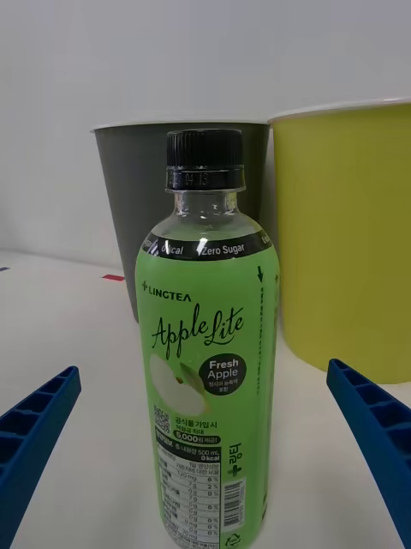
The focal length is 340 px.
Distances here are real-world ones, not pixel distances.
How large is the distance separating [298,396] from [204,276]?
0.22 meters

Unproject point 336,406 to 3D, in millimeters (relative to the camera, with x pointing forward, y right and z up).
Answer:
(279, 112, -108)

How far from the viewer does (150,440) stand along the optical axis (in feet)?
0.82

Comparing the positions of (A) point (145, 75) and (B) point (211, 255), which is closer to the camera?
(B) point (211, 255)

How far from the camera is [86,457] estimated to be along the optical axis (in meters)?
0.24

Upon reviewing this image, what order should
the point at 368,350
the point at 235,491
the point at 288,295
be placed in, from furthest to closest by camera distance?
the point at 288,295 → the point at 368,350 → the point at 235,491

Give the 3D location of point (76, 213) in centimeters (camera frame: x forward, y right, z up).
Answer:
(63.3, -23.6, 12.0)

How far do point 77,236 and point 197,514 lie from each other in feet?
1.92

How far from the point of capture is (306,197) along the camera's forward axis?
0.28 meters

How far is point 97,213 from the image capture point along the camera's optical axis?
0.61 m

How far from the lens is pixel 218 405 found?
138 millimetres

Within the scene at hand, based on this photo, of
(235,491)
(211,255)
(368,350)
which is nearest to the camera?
(211,255)

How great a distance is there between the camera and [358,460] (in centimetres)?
22.8

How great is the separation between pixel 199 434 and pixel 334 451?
0.14 metres

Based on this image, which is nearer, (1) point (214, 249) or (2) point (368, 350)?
(1) point (214, 249)

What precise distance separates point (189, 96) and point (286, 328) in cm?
33.9

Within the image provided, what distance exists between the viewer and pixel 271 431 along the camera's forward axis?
0.26 m

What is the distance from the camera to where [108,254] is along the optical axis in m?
0.64

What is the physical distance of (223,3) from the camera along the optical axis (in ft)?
1.32

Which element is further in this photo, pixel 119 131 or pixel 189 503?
pixel 119 131

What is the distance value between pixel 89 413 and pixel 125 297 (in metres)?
0.25

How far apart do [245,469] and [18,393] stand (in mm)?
241

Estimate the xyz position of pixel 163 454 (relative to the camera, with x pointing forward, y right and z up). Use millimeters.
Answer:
(159, -18, -84)
